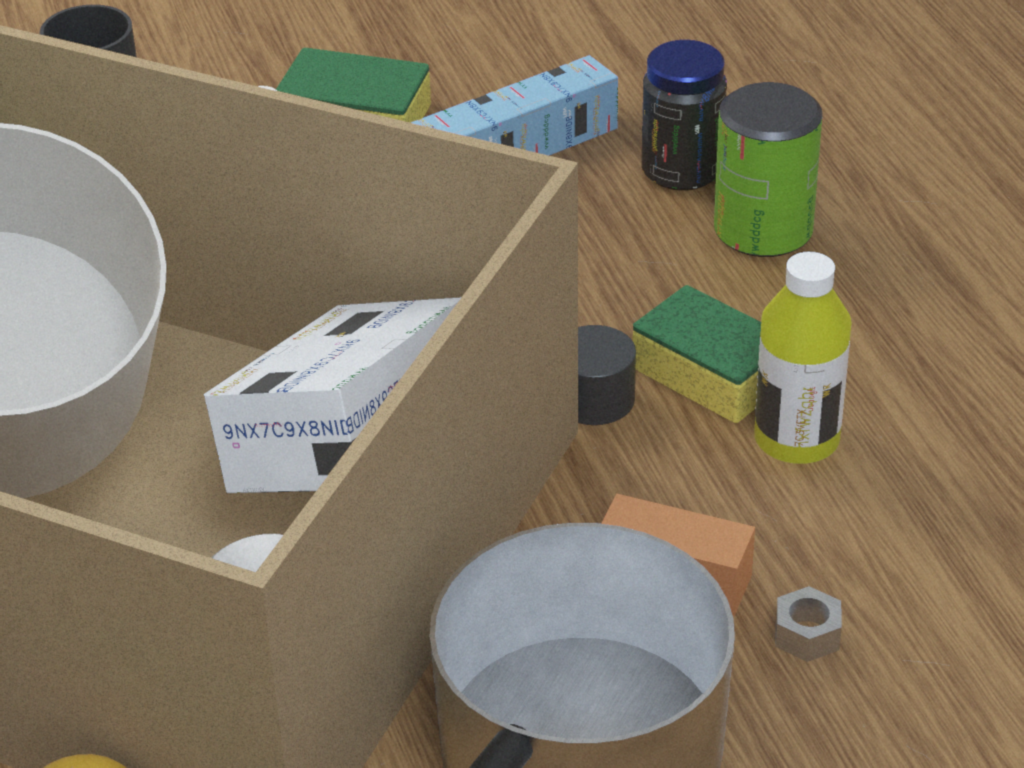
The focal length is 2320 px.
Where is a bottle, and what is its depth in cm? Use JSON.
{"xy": [802, 364], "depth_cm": 148.2}
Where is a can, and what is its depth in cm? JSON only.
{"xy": [767, 168], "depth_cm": 165.5}
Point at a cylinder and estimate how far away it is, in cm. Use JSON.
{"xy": [605, 374], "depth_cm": 154.3}
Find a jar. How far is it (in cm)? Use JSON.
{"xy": [682, 114], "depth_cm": 172.6}
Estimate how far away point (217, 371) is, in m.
1.617
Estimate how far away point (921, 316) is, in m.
1.654
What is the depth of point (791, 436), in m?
1.522
